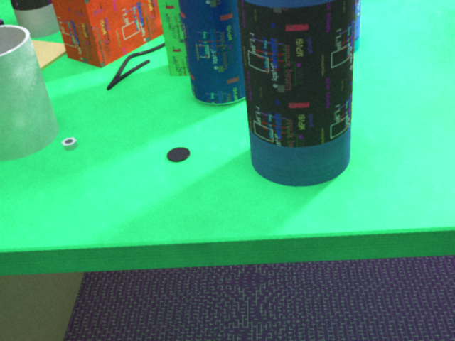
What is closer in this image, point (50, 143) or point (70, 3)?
point (50, 143)

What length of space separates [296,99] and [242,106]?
169 millimetres

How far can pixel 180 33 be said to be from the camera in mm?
637

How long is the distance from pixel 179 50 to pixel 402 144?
270 millimetres

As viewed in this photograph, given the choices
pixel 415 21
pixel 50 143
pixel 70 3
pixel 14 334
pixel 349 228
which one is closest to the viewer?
pixel 349 228

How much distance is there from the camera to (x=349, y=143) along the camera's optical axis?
492mm

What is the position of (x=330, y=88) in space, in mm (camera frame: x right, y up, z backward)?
(78, 62, -437)

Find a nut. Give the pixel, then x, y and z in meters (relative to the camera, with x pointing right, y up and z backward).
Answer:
(70, 144), at (-0.152, 0.025, -0.562)

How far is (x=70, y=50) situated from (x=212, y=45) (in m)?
0.25

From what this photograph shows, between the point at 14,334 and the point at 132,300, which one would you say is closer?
the point at 14,334

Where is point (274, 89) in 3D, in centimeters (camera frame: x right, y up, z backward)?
(3.5, 6.1, -43.8)

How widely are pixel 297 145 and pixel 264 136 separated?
29 millimetres

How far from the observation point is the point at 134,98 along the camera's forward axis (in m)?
0.64

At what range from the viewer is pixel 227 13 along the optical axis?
0.55 m

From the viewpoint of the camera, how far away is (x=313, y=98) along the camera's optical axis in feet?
1.43

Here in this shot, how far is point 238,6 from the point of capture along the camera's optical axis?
0.43 metres

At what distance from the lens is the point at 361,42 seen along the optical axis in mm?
696

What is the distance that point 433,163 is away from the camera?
1.621 feet
